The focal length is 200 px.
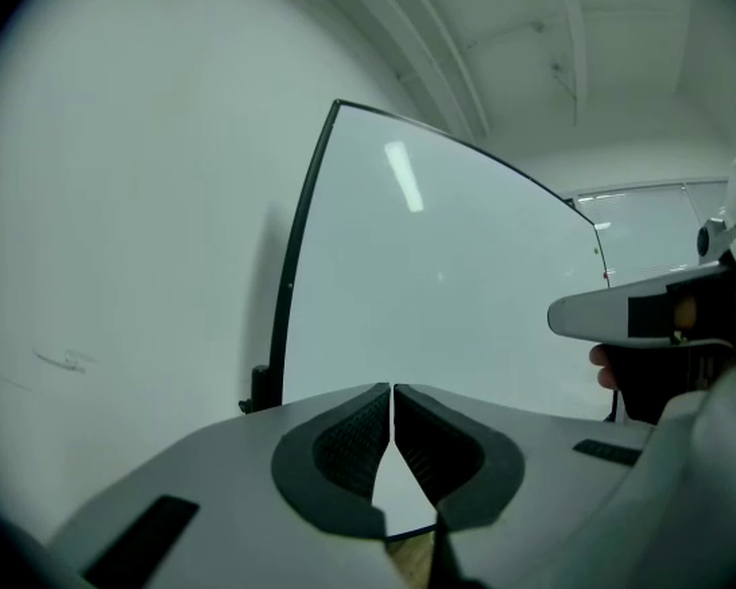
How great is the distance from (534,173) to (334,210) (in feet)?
7.546

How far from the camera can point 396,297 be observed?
31.4 centimetres

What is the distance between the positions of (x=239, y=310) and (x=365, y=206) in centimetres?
40.3

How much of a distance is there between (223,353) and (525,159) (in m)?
2.725

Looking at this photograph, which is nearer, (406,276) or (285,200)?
(406,276)

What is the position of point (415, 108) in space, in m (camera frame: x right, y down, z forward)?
(0.452, -1.946, 1.615)

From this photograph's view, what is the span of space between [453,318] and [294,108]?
3.050 ft

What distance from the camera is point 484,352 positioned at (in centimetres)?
33.4

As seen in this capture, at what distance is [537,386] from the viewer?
353 millimetres

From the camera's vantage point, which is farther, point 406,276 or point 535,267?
point 535,267

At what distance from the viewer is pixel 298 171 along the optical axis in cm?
62.7

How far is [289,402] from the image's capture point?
9.92 inches

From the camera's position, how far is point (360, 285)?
0.304 meters

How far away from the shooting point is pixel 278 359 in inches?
10.18

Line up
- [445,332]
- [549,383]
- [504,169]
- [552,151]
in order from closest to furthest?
[445,332] → [549,383] → [504,169] → [552,151]

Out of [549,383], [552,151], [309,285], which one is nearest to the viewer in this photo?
[309,285]

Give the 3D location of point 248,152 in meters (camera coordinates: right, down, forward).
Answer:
(-0.370, -0.419, 0.498)

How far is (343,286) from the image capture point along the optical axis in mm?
298

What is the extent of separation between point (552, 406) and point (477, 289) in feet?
1.260

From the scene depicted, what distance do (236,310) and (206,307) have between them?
72 millimetres

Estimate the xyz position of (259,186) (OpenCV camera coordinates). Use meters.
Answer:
(-0.327, -0.313, 0.529)

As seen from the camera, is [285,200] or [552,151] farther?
[552,151]

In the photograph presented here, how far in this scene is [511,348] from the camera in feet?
1.155
